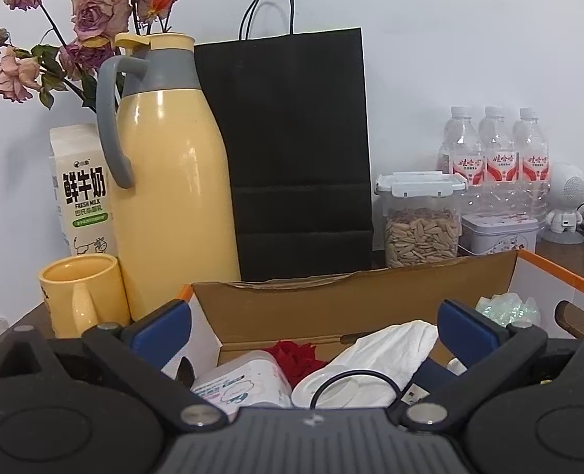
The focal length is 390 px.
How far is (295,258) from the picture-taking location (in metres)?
0.515

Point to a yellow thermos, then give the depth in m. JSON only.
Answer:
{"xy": [173, 182], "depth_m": 0.363}

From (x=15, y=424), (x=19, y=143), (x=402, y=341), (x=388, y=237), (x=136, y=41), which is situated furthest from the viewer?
(x=19, y=143)

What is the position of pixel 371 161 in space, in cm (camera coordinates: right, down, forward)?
(12.6, -11.8, 59.4)

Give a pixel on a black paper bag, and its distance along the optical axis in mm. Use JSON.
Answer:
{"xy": [292, 151], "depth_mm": 486}

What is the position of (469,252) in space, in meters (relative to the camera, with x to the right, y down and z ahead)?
(0.244, 0.024, 0.495)

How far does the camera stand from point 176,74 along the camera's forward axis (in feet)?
1.189

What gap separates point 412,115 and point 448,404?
22.63 inches

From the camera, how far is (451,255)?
477 millimetres

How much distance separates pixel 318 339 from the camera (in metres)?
0.349

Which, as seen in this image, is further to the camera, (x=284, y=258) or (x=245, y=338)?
(x=284, y=258)

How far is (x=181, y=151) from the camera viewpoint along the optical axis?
362 mm

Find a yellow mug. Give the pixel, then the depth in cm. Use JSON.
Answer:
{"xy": [80, 301], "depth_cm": 31.8}

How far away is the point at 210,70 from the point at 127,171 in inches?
8.60

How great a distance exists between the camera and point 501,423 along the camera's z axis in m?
0.053

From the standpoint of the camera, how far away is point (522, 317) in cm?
26.0

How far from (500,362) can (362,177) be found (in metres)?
0.422

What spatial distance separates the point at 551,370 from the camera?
7.7 cm

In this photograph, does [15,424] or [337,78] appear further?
[337,78]

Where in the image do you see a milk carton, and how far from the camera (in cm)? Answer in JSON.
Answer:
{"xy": [80, 187], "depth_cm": 44.6}

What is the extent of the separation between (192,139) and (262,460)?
35.8 centimetres
